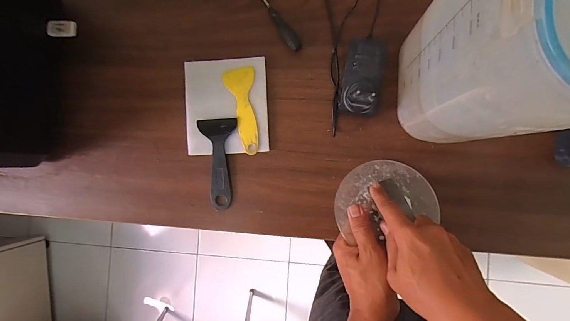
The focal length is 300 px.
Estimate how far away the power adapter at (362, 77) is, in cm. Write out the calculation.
Endpoints: (369, 39), (357, 115)
Actual span: about 10.2 cm
Apparent span = sqrt((369 - 357)^2 + (115 - 39)^2) = 77 px
Depth = focal length * actual span / apparent span = 300 * 10.2 / 77 = 39.7 cm
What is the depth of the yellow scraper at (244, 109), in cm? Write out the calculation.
Endpoints: (243, 67), (248, 154)
Actual span: about 12.8 cm
Apparent span = sqrt((248 - 243)^2 + (154 - 67)^2) = 87 px
Depth = focal length * actual span / apparent span = 300 * 12.8 / 87 = 44.1 cm
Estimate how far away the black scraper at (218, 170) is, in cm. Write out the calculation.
Endpoints: (216, 118), (222, 210)
Actual span: about 13.4 cm
Apparent span = sqrt((222 - 216)^2 + (210 - 118)^2) = 92 px
Depth = focal length * actual span / apparent span = 300 * 13.4 / 92 = 43.7 cm
